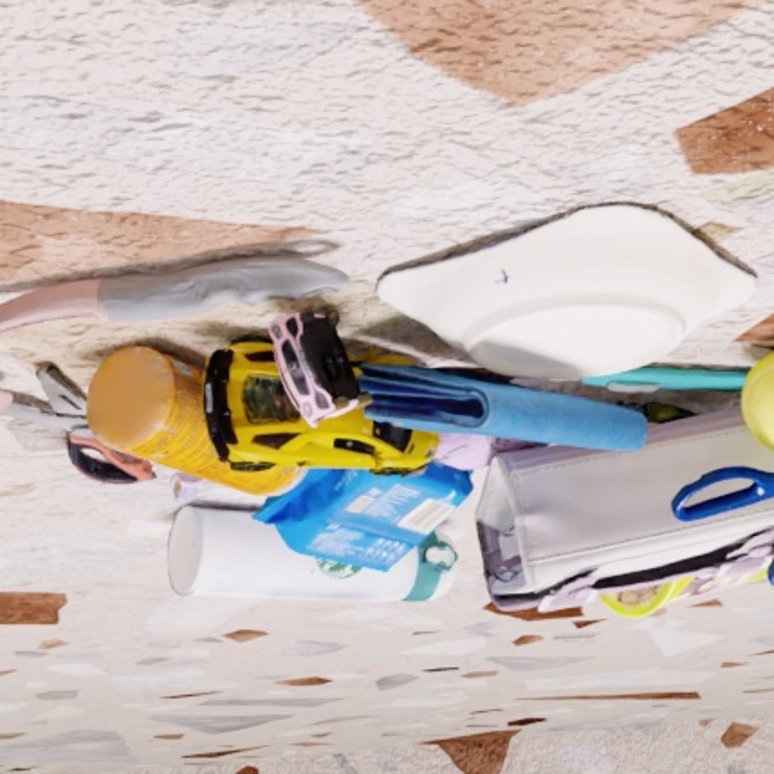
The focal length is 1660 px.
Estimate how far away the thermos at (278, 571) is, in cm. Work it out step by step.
Edge pixels: (167, 547), (454, 567)
Actual size parallel to the image plane: about 22.1 cm
Size in the image = sqrt((454 - 167)^2 + (567 - 547)^2) = 288 px
Distance = focal length * actual size / size in the image = 1660 * 22.1 / 288 = 127.4 cm
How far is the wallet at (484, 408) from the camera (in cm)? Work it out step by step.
Edge pixels: (362, 390), (649, 426)
Actual size parallel to the image plane: about 15.7 cm
Size in the image = sqrt((649 - 362)^2 + (426 - 390)^2) = 289 px
Distance = focal length * actual size / size in the image = 1660 * 15.7 / 289 = 90.2 cm
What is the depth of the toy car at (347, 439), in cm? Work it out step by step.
Edge pixels: (213, 352), (420, 468)
Actual size parallel to the image plane: about 13.0 cm
Size in the image = sqrt((420 - 213)^2 + (468 - 352)^2) = 237 px
Distance = focal length * actual size / size in the image = 1660 * 13.0 / 237 = 91.1 cm
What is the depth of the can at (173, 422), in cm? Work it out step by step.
Edge pixels: (87, 395), (301, 473)
Actual size parallel to the image plane: about 12.9 cm
Size in the image = sqrt((301 - 87)^2 + (473 - 395)^2) = 228 px
Distance = focal length * actual size / size in the image = 1660 * 12.9 / 228 = 93.9 cm
